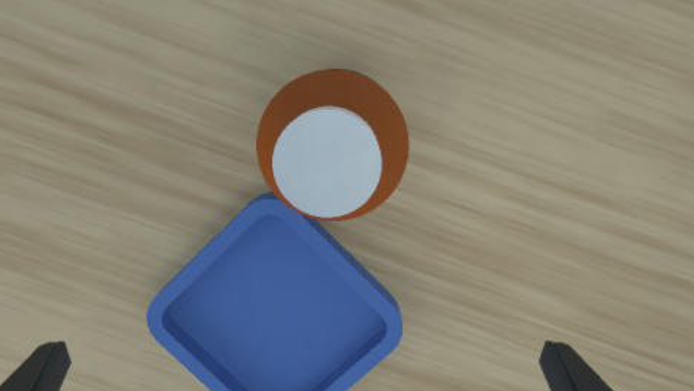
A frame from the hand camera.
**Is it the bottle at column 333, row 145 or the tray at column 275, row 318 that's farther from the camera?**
The tray is deeper.

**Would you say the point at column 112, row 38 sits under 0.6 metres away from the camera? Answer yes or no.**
Yes

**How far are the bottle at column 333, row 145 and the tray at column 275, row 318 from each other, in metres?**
Roughly 0.156 metres in a straight line.

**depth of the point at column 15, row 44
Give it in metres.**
0.267 metres from the camera.

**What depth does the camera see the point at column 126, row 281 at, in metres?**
Depth: 0.291 metres.

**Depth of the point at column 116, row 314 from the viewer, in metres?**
Its depth is about 0.295 metres.

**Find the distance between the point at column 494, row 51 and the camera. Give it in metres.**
Depth: 0.264 metres.

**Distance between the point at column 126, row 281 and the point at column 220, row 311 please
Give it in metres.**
Close to 0.050 metres.

